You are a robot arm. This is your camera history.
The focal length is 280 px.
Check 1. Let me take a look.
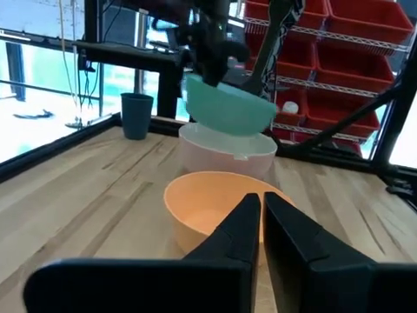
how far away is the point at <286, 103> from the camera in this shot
about 83.8 in

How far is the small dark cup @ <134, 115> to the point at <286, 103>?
about 65.1 in

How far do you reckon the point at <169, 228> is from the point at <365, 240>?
about 12.3 in

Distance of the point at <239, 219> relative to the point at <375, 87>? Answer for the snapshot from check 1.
about 89.1 in

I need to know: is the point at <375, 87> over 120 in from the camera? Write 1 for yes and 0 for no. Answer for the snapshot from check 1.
0

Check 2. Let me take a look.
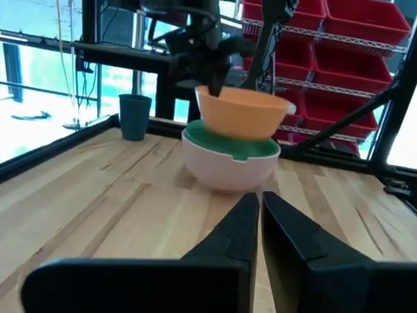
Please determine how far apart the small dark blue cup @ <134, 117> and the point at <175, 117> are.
about 18.0 in

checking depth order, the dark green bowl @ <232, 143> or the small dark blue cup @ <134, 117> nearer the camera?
the dark green bowl

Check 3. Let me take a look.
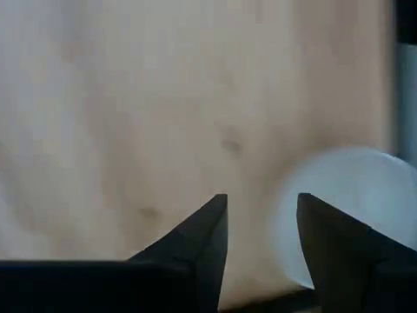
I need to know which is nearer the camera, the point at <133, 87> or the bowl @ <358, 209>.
the point at <133, 87>

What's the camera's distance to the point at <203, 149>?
about 11.9 in

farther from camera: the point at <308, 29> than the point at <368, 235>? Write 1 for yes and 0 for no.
1

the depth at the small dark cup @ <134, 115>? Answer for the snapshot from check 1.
about 27.6 in

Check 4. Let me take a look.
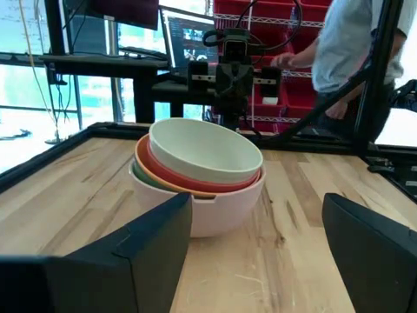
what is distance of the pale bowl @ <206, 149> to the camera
about 16.4 in

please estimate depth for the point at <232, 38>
about 21.9 in

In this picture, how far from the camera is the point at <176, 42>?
about 47.5 in

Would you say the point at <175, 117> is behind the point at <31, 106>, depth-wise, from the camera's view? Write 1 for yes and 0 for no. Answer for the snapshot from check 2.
0

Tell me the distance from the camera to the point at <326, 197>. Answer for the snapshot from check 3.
about 12.7 in

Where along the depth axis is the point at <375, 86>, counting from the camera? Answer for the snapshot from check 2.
about 39.1 in

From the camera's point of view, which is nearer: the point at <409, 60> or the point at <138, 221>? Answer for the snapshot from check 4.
the point at <138, 221>

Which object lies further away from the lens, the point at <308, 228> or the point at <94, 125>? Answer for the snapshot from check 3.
the point at <94, 125>

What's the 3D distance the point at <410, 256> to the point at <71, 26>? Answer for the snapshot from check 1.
about 144.6 in

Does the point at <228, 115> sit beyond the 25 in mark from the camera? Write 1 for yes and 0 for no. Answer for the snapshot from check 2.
0

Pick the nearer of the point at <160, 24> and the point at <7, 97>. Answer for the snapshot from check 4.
the point at <160, 24>

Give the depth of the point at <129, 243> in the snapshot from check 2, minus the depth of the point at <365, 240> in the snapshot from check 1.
-2.9 in

